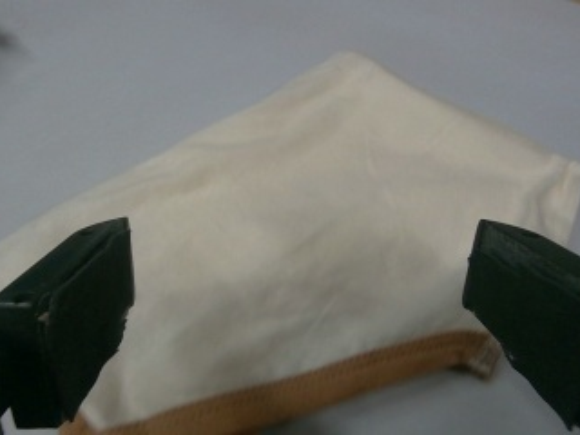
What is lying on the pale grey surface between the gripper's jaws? A cream cloth with a brown edge
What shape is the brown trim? The brown trim is a long, narrow strip.
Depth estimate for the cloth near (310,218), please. 18 cm
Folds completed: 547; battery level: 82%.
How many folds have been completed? 547 folds
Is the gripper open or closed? Open
